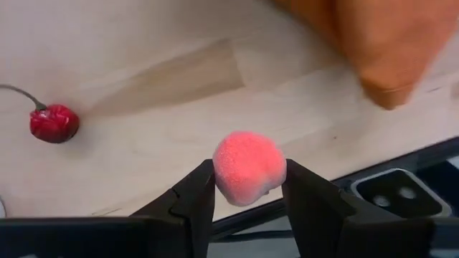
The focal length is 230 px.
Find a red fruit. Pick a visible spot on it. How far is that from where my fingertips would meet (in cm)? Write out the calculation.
Where the fingertips would meet: pixel (252, 171), depth ≈ 11.0 cm
Red fruit: pixel (54, 121), depth ≈ 12.7 cm
Forward = object depth - fingertip depth = 12.7 - 11.0 = 1.7 cm
Right of the fingertips ≈ -10.8 cm
Down from the fingertips ≈ -2.4 cm
Straight-line distance = √(forward² + right² + down²) = √(1.7² + (-10.8)² + (-2.4)²) = 11.2 cm
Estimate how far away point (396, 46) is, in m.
0.113
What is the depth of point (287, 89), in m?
0.152
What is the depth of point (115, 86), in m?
0.138
